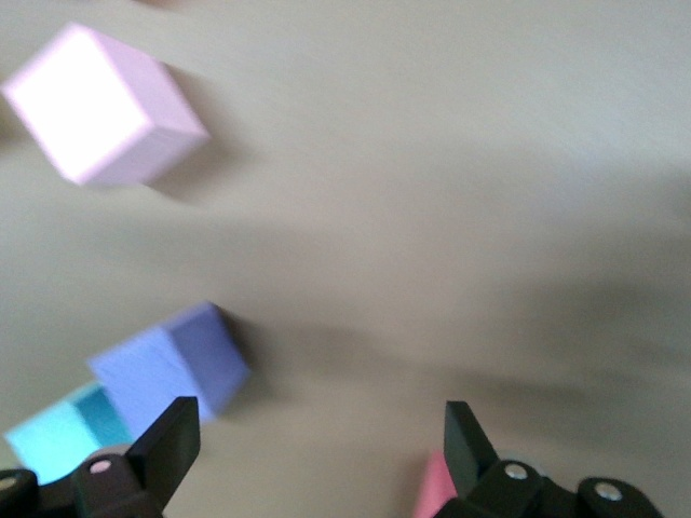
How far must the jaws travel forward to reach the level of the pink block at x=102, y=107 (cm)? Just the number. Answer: 6.5
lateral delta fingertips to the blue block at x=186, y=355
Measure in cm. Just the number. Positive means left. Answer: 8.6
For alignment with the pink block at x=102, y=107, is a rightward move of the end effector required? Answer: nope
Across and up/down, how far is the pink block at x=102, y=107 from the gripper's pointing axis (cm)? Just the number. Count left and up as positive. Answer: 11.9, 13.9
